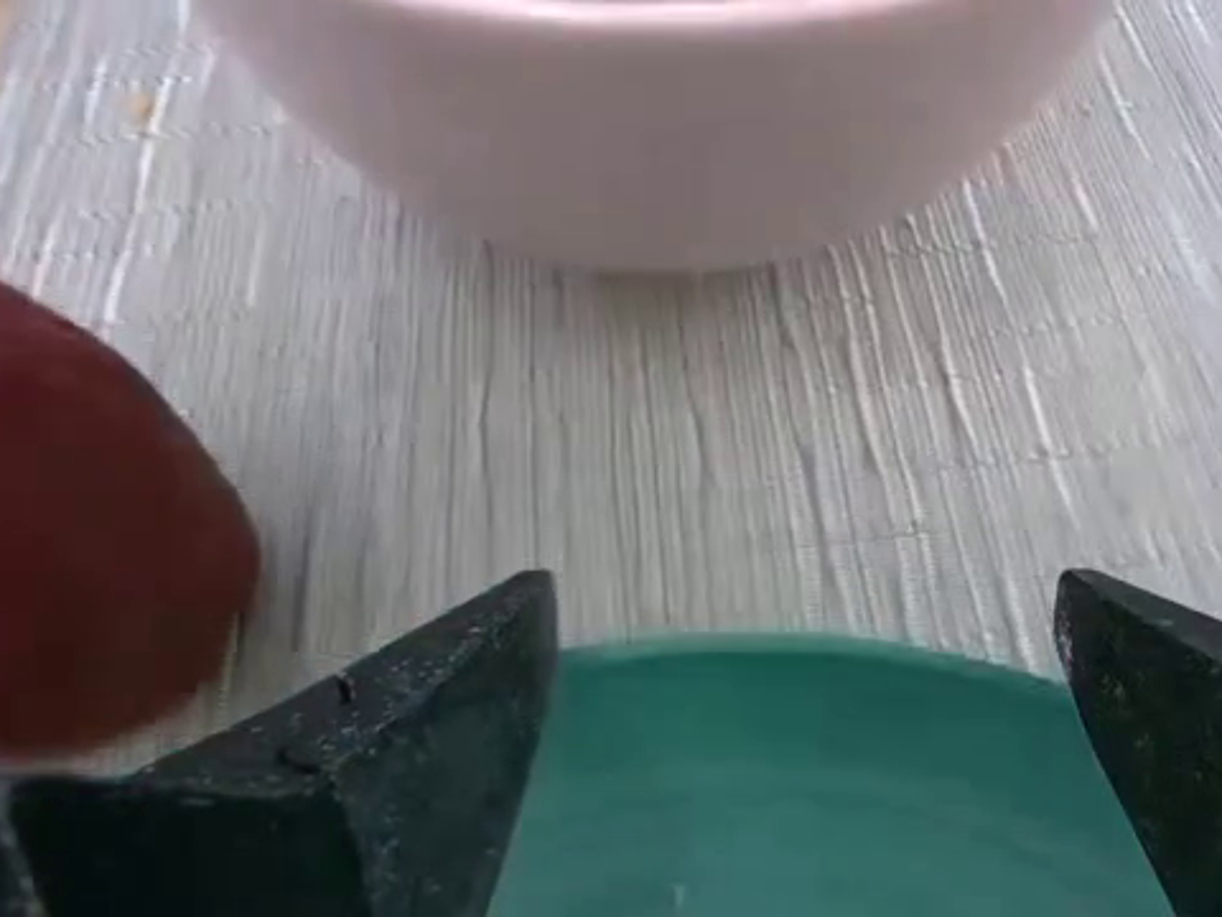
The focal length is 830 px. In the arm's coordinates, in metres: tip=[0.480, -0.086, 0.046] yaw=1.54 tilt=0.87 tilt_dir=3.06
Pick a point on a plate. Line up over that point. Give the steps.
Plate: pixel (785, 775)
Going straight down, the gripper lands at: (783, 680)
Offset right in the image ≈ 0.000 m
Offset up in the image ≈ -0.014 m
Image right, in the arm's axes = (cos(yaw), sin(yaw)) = (cos(1.54), sin(1.54)) = (0.031, 1.000)
Image up, in the arm's axes = (-sin(yaw), cos(yaw)) = (-1.000, 0.031)
Move = offset right × image right + offset up × image up = 0.000 × (0.031, 1.000) + (-0.014) × (-1.000, 0.031) = (0.014, 0.000) m
Goal = tip + move = (0.480, -0.086) + (0.014, 0.000) = (0.494, -0.086) m
Distance to move = √(0.014² + 0.000²) = 0.014 m
Lined up before moving (within 0.02 m)? 0.014 < 0.02, so yes
